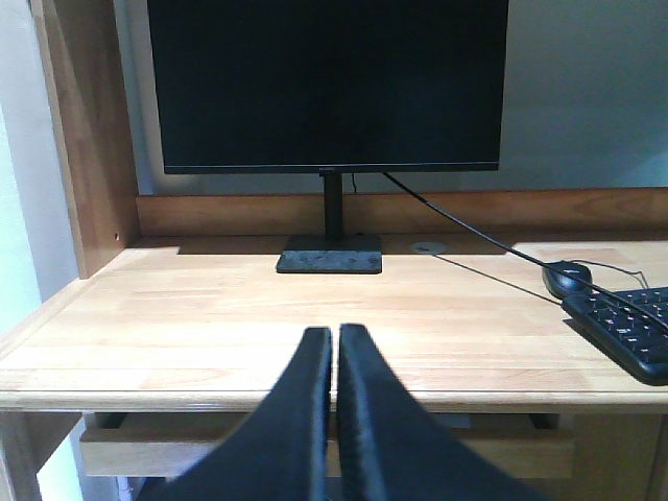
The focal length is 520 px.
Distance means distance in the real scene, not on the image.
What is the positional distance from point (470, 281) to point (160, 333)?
0.450 meters

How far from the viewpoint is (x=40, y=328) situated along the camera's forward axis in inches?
26.08

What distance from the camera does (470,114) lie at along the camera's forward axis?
81.8 cm

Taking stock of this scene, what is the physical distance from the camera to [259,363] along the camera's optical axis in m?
0.581

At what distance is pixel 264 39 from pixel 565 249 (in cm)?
61.8

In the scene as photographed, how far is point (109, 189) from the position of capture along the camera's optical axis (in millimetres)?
884

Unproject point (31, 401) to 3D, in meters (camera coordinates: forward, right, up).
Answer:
(0.536, -0.312, -0.172)

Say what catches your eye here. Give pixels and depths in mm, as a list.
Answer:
- black monitor (327,85): 813 mm
- mouse (568,278): 732 mm
- keyboard (629,330): 592 mm

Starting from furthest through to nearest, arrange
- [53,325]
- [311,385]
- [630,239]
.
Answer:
[630,239] > [53,325] > [311,385]

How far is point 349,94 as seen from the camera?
0.816m

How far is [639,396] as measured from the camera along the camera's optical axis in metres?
0.529

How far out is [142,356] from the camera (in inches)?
23.59

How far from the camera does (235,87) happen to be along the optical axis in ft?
2.671

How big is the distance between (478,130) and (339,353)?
0.778 m

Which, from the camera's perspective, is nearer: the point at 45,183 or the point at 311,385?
the point at 311,385

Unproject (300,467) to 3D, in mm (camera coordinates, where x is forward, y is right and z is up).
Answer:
(65, -4, -29)

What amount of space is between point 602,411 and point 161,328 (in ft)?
1.682
